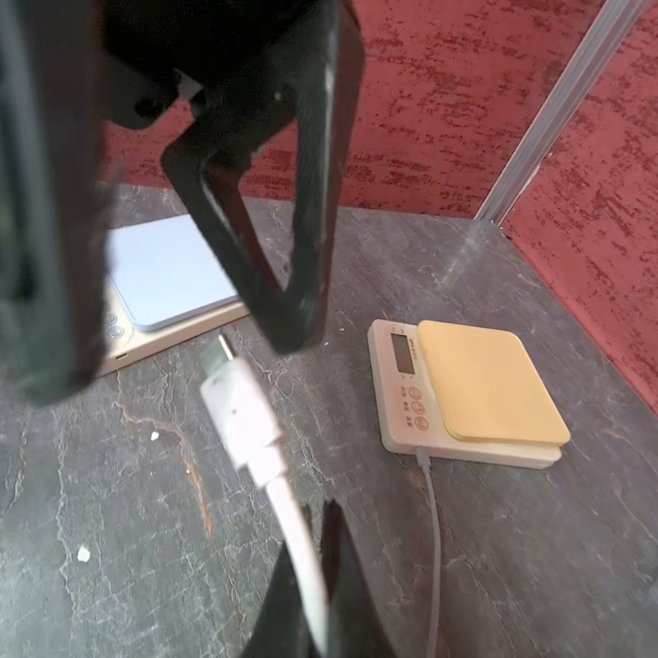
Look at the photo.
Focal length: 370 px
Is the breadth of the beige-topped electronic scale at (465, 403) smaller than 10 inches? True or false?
true
